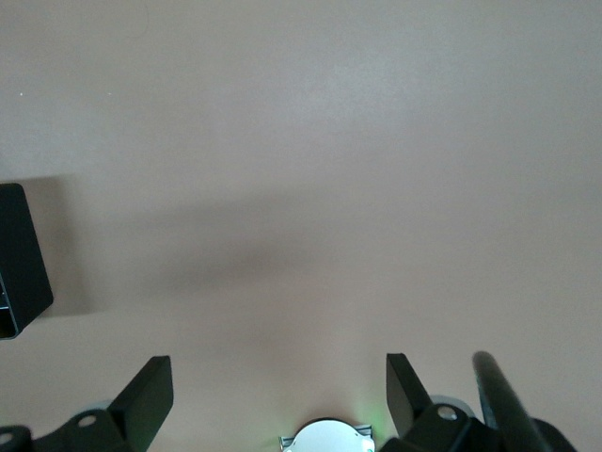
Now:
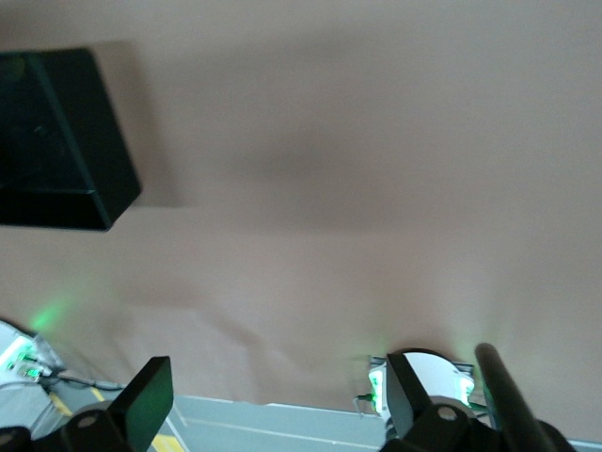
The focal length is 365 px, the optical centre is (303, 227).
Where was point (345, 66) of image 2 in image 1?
[223, 185]
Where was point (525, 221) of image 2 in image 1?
[370, 283]
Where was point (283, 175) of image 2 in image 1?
[184, 270]
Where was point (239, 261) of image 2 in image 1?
[148, 358]
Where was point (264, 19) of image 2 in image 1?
[163, 157]
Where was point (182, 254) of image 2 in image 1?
[90, 361]
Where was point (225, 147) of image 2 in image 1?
[133, 252]
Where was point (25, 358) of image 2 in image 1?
out of view
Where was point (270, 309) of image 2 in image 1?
[180, 406]
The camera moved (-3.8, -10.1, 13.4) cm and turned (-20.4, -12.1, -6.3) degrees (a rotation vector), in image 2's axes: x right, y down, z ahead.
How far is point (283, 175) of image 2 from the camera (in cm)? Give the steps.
Match in image 1: (184, 270)
Lens distortion: small
Without the rotation = (184, 270) rotated by (20.4, 12.1, 6.3) degrees = (267, 130)
Parallax in y = 130 - 175 = -45 px
Pixels from centre = 130 - 227 = -97 px
Depth = (focal length * move down - pixels from centre * move ahead) / parallax = (365 * (-10.1) - (-97) * 13.4) / (-45) = (-3686.5 - (-1299.8)) / (-45) = -2386.7 / (-45) = 53.0 cm
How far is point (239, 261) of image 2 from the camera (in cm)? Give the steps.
Match in image 1: (148, 358)
Lens distortion: small
Without the rotation = (148, 358) rotated by (20.4, 12.1, 6.3) degrees = (234, 207)
Parallax in y = 207 - 261 = -54 px
Pixels from centre = 207 - 227 = -20 px
Depth = (focal length * move down - pixels from centre * move ahead) / parallax = (365 * (-10.1) - (-20) * 13.4) / (-54) = (-3686.5 - (-268)) / (-54) = -3418.5 / (-54) = 63.3 cm
